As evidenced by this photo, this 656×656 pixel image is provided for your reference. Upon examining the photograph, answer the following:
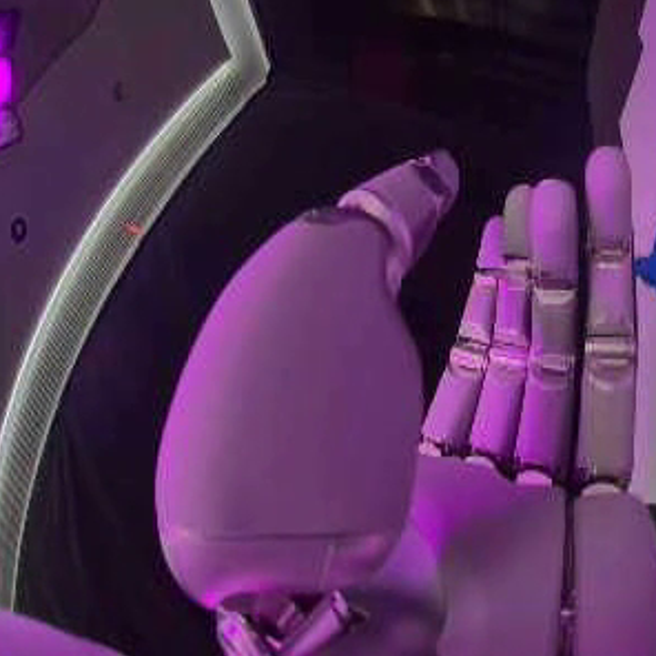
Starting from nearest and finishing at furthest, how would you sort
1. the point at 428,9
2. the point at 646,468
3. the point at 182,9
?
1. the point at 646,468
2. the point at 428,9
3. the point at 182,9

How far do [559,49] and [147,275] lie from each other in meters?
1.525

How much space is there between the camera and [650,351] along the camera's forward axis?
154 millimetres

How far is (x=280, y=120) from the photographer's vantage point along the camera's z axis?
101.8 cm

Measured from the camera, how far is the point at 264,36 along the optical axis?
1153 millimetres

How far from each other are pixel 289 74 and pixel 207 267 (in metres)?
0.740

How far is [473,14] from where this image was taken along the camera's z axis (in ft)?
2.029

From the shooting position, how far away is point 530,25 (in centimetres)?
52.7

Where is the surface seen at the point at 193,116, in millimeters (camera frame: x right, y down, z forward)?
(-610, -683, 1119)

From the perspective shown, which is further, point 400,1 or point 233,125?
point 233,125

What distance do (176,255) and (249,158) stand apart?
38.5cm

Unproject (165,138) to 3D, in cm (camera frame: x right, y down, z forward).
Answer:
(-71.5, -59.0, 109.3)

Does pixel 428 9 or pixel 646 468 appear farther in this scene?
pixel 428 9

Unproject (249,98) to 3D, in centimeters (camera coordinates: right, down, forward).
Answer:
(-39.1, -79.1, 118.6)

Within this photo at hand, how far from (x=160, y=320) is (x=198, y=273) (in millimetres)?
198

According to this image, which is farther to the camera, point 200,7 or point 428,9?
point 200,7

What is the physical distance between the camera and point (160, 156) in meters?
1.104

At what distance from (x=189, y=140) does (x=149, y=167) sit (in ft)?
0.622

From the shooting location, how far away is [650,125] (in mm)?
155

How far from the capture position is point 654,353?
146mm

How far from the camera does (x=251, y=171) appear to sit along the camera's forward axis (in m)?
0.994

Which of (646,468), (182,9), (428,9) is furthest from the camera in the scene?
(182,9)

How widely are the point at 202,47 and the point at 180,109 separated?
240 mm
